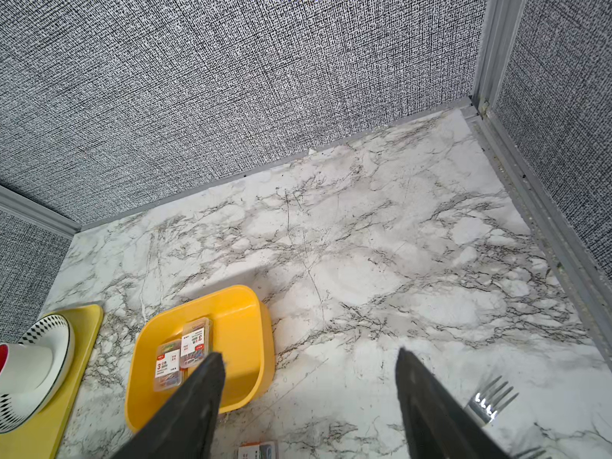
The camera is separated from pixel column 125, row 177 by 67.0 centimeters.
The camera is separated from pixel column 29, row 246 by 71.6 centimeters.
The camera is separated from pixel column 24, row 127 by 55.6 centimeters.
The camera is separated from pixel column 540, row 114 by 41.1 centimeters.
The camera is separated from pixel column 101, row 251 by 71.8 centimeters.
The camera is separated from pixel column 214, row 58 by 47.5 centimeters.
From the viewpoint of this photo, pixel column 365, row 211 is 49.5 centimeters away.
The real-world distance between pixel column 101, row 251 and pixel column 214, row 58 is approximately 58.0 centimeters.
